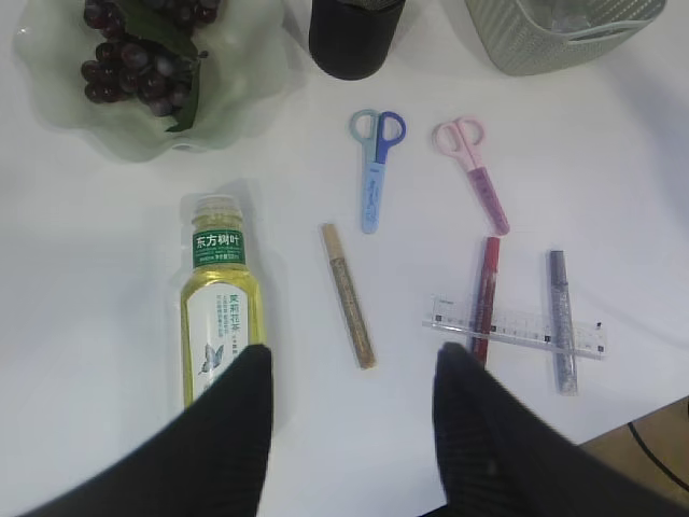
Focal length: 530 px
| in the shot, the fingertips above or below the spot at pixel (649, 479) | above |
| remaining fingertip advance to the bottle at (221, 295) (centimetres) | 25 |
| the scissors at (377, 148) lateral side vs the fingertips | right |
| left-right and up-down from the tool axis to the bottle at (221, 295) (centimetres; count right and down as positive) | [-10, 11] |
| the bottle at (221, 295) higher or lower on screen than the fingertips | higher |
